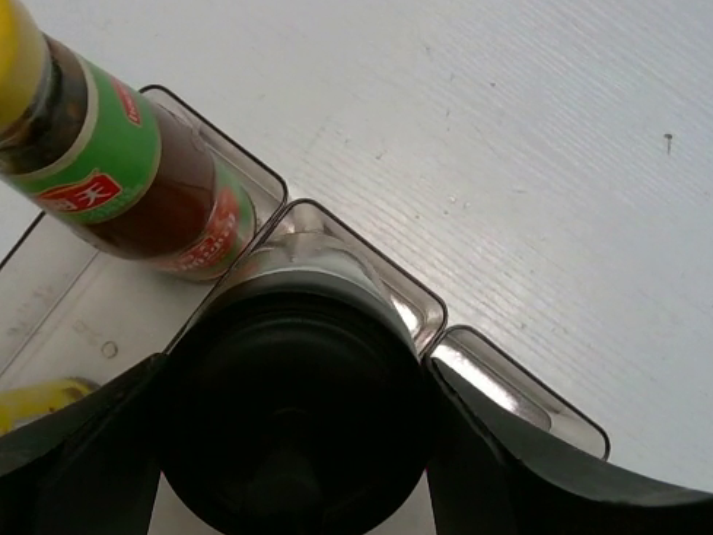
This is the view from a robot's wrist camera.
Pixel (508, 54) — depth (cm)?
29.6
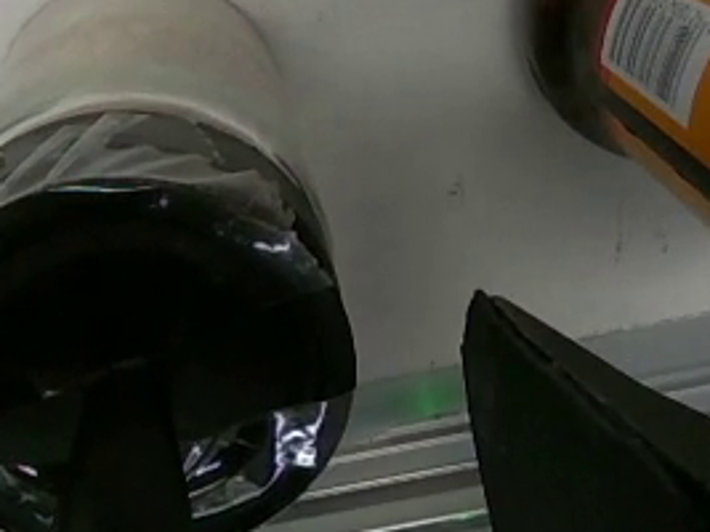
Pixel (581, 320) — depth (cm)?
27.9
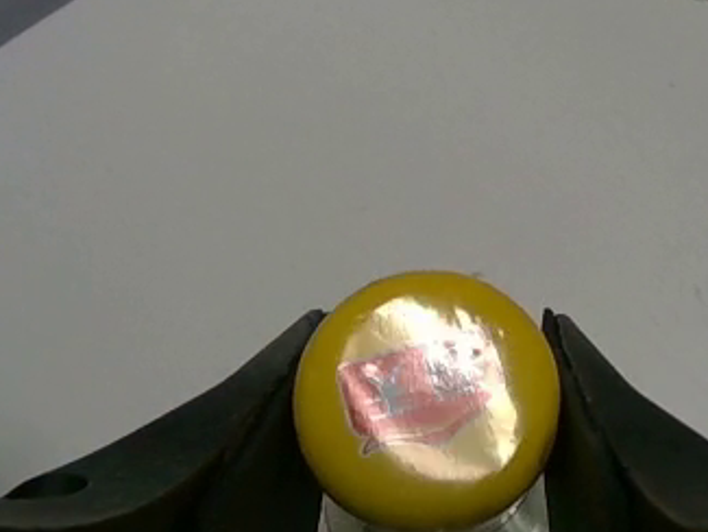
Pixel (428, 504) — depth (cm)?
10.2
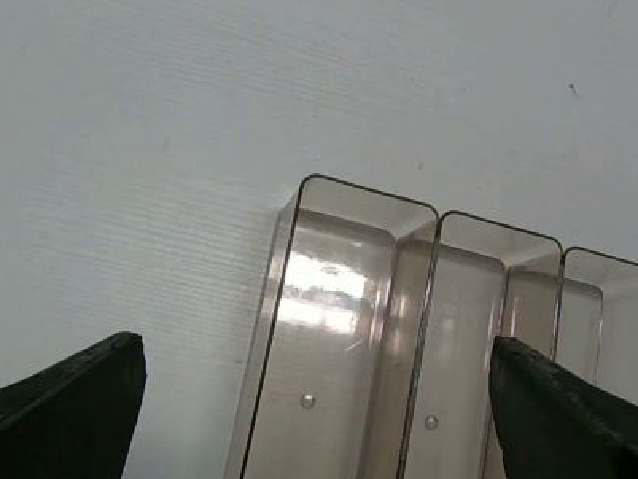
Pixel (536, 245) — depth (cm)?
36.6
